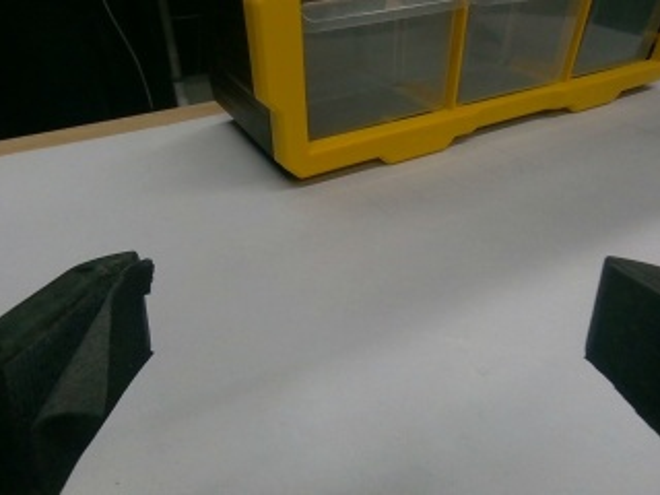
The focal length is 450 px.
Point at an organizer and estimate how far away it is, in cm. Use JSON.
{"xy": [355, 81], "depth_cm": 27.9}
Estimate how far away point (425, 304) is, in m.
0.20
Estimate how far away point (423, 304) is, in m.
0.20
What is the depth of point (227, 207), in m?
0.27
